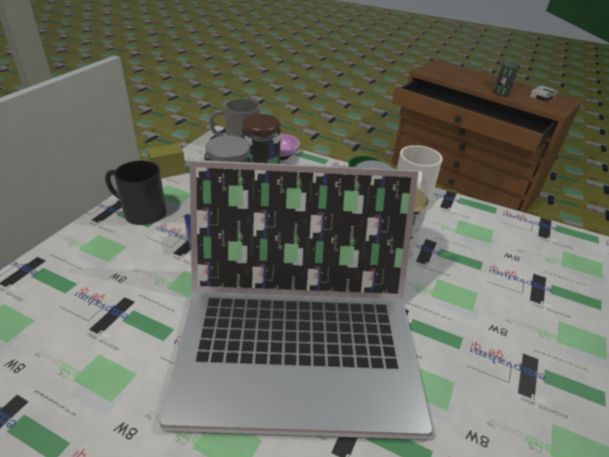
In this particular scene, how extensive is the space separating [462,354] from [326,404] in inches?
8.42

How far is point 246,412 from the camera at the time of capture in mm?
533

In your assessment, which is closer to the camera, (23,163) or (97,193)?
(23,163)

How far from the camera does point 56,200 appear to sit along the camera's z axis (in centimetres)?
112.6

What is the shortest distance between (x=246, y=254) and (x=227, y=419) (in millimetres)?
231

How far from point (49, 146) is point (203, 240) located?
63.9 cm

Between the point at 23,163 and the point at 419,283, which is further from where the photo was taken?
the point at 23,163

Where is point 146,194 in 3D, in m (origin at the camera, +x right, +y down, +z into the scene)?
(-0.272, -0.057, 0.780)

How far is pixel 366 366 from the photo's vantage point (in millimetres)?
593

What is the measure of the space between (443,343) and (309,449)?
0.247m

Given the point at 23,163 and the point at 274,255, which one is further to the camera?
the point at 23,163

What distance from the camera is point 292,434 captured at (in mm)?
525

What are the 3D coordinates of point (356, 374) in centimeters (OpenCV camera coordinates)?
(6.6, 18.7, 58.4)

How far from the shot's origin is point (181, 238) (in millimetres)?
791

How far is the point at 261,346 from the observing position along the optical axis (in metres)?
0.608

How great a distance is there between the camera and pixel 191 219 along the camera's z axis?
0.651 metres

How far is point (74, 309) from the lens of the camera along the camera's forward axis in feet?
2.147
